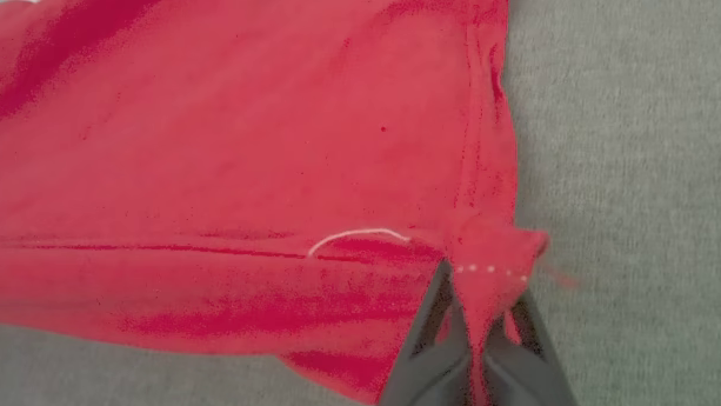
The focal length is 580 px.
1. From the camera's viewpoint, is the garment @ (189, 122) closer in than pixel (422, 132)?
no
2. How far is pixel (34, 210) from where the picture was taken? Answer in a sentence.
It's 10.1 inches away.
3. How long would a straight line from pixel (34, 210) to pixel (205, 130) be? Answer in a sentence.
The distance is about 2.9 inches.
